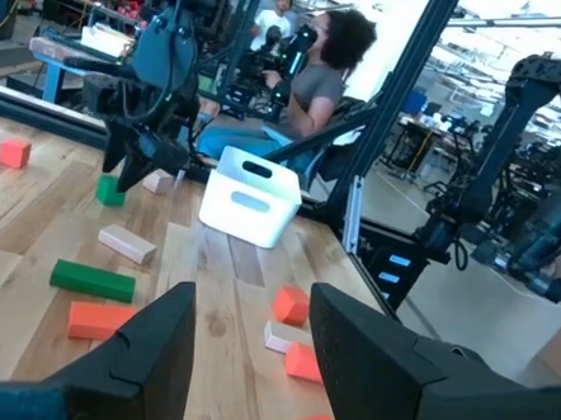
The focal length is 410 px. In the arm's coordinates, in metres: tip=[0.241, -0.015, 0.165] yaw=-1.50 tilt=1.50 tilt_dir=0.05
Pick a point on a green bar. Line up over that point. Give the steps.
Green bar: pixel (74, 277)
Spot straight below the gripper: below the image
Error right in the image ≈ -0.095 m
Error up in the image ≈ 0.230 m
Image right, in the arm's axes = (cos(yaw), sin(yaw)) = (cos(-1.50), sin(-1.50)) = (0.071, -0.997)
Image up, in the arm's axes = (-sin(yaw), cos(yaw)) = (0.997, 0.071)
Move = error right * image right + error up * image up = -0.095 * (0.071, -0.997) + 0.230 * (0.997, 0.071) = (0.223, 0.111) m
New position = tip + move = (0.241, -0.015) + (0.223, 0.111) = (0.464, 0.096) m
Distance to move = sqrt(0.223^2 + 0.111^2) = 0.249 m
Lined up before moving (within 0.02 m)? 0.249 >= 0.02, so no
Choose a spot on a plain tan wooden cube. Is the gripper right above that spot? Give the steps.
Plain tan wooden cube: pixel (116, 236)
Spot straight below the gripper: below the image
Error right in the image ≈ -0.079 m
Error up in the image ≈ 0.325 m
Image right, in the arm's axes = (cos(yaw), sin(yaw)) = (cos(-1.50), sin(-1.50)) = (0.071, -0.997)
Image up, in the arm's axes = (-sin(yaw), cos(yaw)) = (0.997, 0.071)
Move = error right * image right + error up * image up = -0.079 * (0.071, -0.997) + 0.325 * (0.997, 0.071) = (0.318, 0.102) m
New position = tip + move = (0.241, -0.015) + (0.318, 0.102) = (0.559, 0.087) m
Distance to move = sqrt(0.318^2 + 0.102^2) = 0.334 m
Lined up (within 0.02 m)? 0.334 >= 0.02, so no
